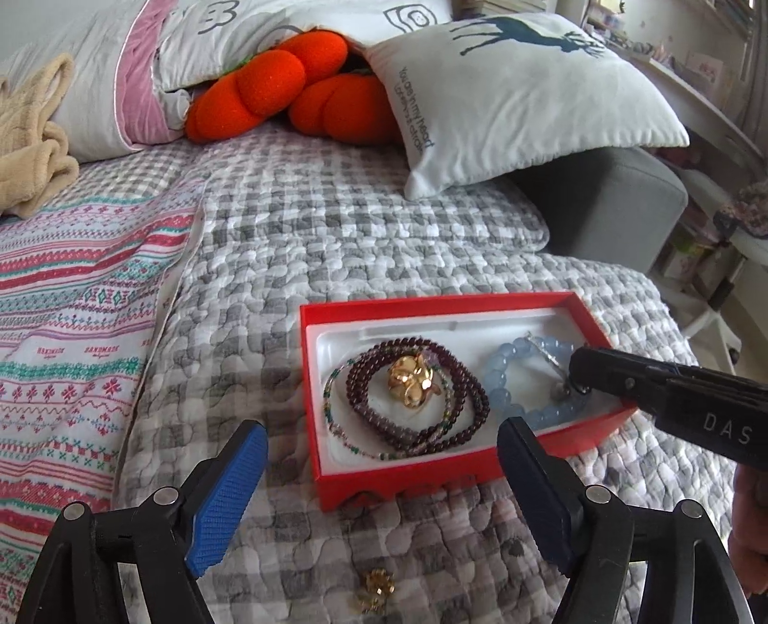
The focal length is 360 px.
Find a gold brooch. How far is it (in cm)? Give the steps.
Position in the image: (412, 382)
Endpoints: (398, 359), (424, 403)
Size in the image = √((424 - 398)² + (403 - 359)²) = 51 px
Actual size ≈ 2.6 cm
Depth = focal length × actual size / size in the image = 360 × 2.6 / 51 = 18.4 cm
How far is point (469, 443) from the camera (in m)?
0.162
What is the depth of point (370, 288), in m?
0.285
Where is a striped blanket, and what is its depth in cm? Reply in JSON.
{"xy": [86, 289], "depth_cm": 29.1}
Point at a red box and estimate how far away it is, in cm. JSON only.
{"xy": [358, 326], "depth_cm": 19.6}
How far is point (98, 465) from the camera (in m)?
0.189
